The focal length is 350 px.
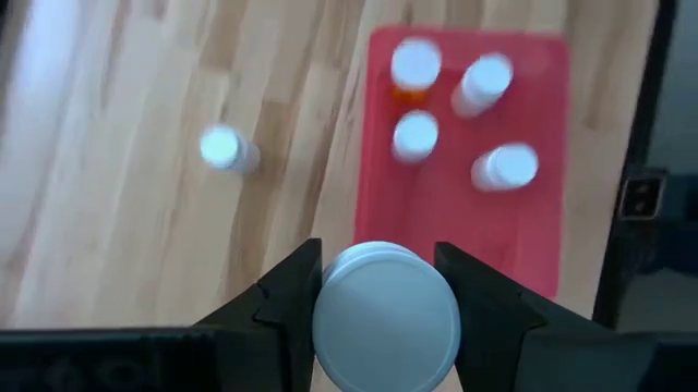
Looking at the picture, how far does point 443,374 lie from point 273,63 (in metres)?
0.389

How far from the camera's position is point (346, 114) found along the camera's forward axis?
1.296ft

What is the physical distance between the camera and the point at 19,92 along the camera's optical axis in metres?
0.404

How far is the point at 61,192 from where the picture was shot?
398 millimetres

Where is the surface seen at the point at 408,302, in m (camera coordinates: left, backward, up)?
(-0.013, -0.082, -0.024)

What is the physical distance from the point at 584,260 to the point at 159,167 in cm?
48.3

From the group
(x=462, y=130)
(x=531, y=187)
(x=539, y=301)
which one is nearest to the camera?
(x=539, y=301)

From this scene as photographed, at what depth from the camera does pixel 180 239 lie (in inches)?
15.51

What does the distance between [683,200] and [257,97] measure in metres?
0.439

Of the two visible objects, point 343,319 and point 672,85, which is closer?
point 343,319

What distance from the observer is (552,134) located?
328 millimetres

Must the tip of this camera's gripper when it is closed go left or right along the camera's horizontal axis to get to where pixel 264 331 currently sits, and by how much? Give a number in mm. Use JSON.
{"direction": "left", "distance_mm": 24}

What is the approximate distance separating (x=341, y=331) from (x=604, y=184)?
416 millimetres

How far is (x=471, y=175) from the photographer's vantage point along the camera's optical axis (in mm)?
383

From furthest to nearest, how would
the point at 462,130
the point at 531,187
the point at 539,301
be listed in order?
the point at 462,130
the point at 531,187
the point at 539,301

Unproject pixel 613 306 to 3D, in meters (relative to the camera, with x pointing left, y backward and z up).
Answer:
(-0.280, -0.374, -0.115)

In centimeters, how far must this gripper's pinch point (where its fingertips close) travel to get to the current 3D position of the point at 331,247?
28.4

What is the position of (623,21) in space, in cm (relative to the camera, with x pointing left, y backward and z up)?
(-30.4, -39.1, 19.9)

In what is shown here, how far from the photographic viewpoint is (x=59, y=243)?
0.396 metres

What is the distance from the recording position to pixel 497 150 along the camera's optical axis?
331 mm

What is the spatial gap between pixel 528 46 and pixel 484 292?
0.344m

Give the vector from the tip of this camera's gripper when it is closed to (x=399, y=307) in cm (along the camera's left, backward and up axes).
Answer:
(-0.1, 2.7, -0.6)

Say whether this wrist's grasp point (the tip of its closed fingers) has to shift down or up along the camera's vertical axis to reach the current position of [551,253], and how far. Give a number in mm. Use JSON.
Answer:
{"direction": "down", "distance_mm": 31}

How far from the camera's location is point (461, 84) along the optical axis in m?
0.345

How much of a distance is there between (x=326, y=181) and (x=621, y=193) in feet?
1.059

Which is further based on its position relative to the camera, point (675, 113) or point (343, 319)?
point (675, 113)
